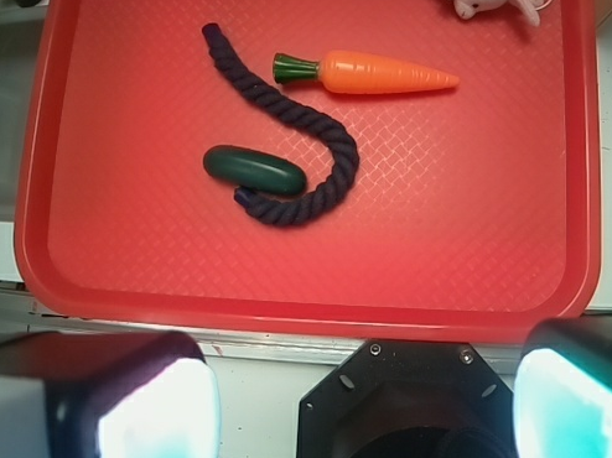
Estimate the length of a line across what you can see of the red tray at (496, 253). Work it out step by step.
True size ≈ 41.2 cm
Edges: (30, 116), (597, 136)
Size in the image = √((597 − 30)² + (136 − 116)²) = 567 px
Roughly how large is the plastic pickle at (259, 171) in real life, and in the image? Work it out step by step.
True size ≈ 7.5 cm
Edges: (203, 157), (307, 183)
Size in the image = √((307 − 203)² + (183 − 157)²) = 107 px
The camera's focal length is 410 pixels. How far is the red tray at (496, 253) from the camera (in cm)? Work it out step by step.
Depth = focal length × true size / size in the image = 410 × 41.2 / 567 = 29.8 cm
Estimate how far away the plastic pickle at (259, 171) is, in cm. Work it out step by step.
Depth = focal length × true size / size in the image = 410 × 7.5 / 107 = 28.7 cm
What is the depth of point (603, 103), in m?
0.29
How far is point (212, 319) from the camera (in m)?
0.28
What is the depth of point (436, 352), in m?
0.27
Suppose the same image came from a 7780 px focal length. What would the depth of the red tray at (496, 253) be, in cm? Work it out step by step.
Depth = focal length × true size / size in the image = 7780 × 41.2 / 567 = 565.3 cm
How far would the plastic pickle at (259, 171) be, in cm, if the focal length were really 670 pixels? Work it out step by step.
Depth = focal length × true size / size in the image = 670 × 7.5 / 107 = 47.0 cm
